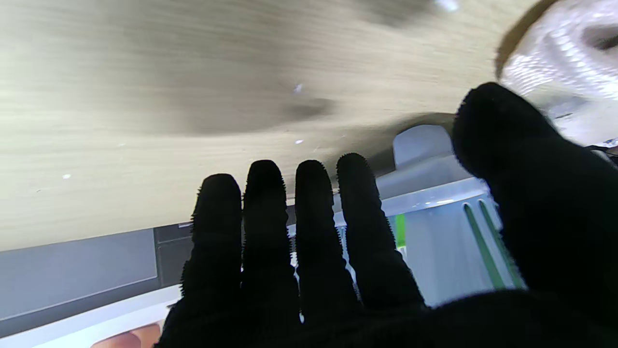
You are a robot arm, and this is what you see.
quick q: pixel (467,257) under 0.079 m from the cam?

No.

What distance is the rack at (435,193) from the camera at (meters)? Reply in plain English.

Close to 0.189 m.

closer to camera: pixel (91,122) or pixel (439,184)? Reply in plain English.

Pixel (91,122), I think.

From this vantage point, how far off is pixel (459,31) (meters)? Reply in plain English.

The camera is 0.117 m from pixel (459,31).

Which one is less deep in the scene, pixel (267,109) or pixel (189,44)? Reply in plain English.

Pixel (189,44) is closer to the camera.

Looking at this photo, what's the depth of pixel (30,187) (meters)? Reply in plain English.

The depth is 0.180 m.

